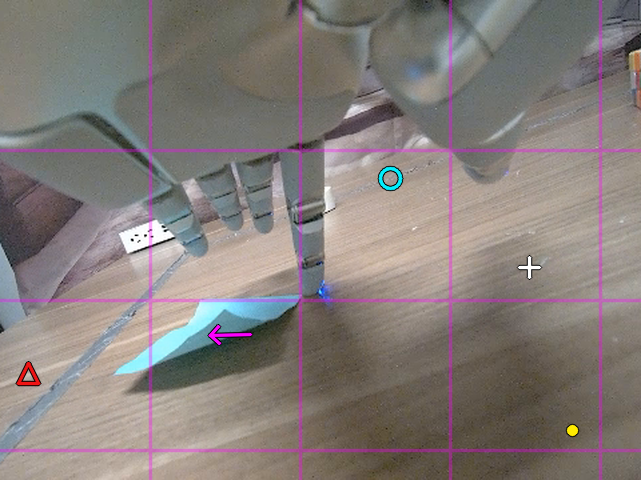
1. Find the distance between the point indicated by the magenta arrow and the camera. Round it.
Its depth is about 6 inches.
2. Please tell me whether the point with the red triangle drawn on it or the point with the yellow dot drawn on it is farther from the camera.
The point with the red triangle drawn on it is farther.
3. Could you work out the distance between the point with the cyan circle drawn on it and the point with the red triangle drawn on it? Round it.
Just about 17 inches.
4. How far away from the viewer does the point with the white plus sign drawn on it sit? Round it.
The point with the white plus sign drawn on it sits about 6 inches away.
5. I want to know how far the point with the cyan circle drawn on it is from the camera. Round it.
Close to 18 inches.
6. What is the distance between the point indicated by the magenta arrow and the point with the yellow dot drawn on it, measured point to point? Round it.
6 inches
